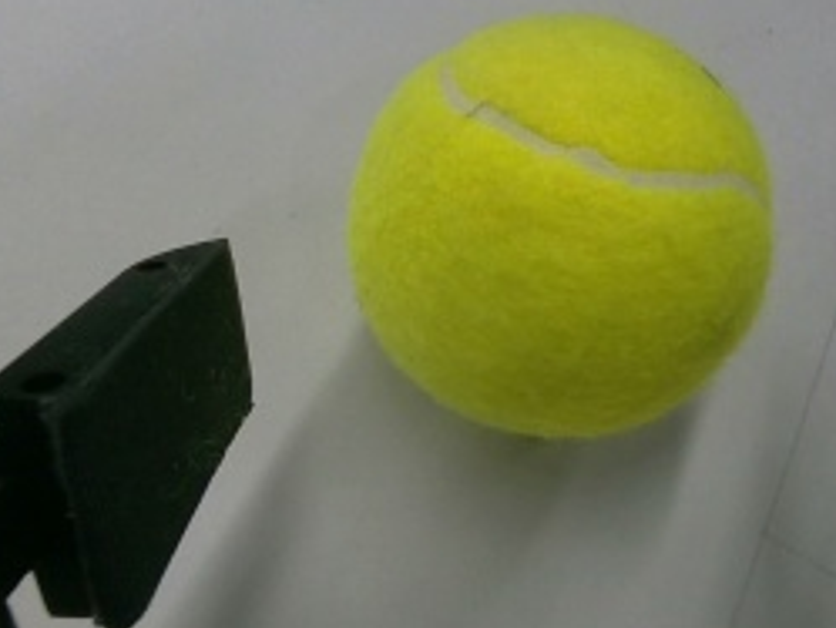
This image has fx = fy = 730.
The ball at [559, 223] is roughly 0.059 m across.
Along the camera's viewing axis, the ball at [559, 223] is 0.087 m out.
